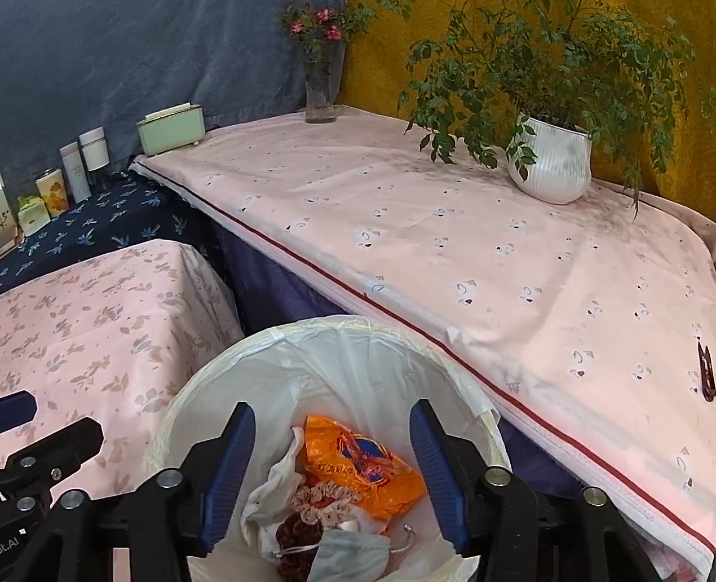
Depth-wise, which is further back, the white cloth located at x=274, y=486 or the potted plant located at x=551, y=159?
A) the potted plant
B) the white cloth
A
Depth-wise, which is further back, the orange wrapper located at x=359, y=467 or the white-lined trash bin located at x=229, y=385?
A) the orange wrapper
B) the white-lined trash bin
A
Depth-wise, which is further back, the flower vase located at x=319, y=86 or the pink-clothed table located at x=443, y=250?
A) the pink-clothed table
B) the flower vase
B
